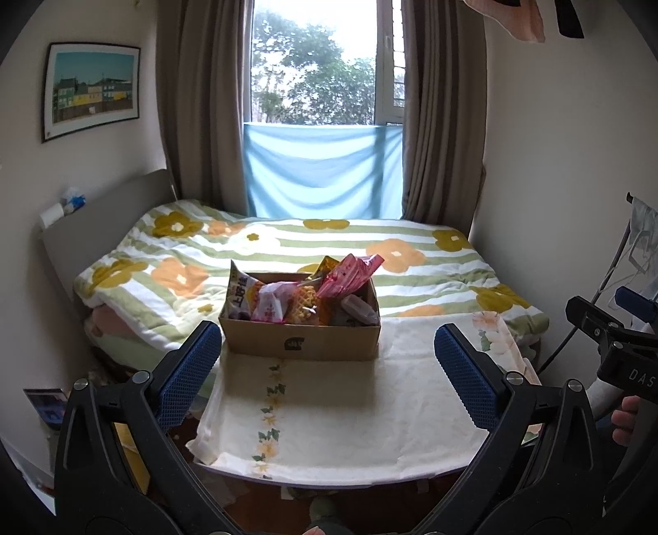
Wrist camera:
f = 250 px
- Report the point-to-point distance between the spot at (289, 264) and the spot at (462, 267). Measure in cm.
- Around 82 centimetres, point to point.
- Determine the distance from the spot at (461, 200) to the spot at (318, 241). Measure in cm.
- I'd say 99 centimetres.
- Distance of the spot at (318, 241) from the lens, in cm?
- About 131 centimetres.
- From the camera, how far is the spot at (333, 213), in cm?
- Depth: 180 centimetres.
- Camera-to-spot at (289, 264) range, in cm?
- That's 113 centimetres.
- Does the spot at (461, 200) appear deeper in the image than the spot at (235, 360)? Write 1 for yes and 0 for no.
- 1
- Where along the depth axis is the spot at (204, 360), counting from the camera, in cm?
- Looks like 9 centimetres.
